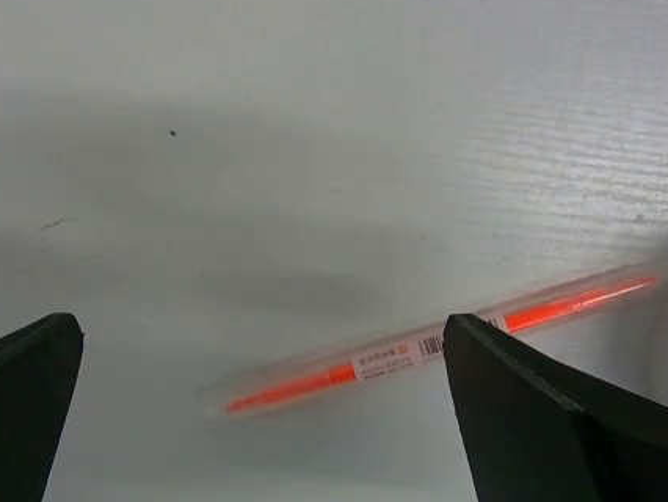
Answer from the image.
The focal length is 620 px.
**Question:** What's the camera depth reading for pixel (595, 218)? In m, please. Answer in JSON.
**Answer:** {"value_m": 0.190}

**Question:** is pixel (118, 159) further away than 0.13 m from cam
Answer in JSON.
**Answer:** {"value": true}

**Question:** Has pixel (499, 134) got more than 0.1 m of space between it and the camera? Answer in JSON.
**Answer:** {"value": true}

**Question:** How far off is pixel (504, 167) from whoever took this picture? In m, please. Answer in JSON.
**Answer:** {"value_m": 0.190}

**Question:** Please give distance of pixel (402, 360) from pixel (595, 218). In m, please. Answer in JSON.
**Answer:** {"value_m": 0.072}

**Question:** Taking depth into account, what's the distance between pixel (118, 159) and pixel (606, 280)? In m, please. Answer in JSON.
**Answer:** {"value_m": 0.159}

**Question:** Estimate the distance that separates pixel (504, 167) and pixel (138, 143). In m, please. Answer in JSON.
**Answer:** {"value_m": 0.116}

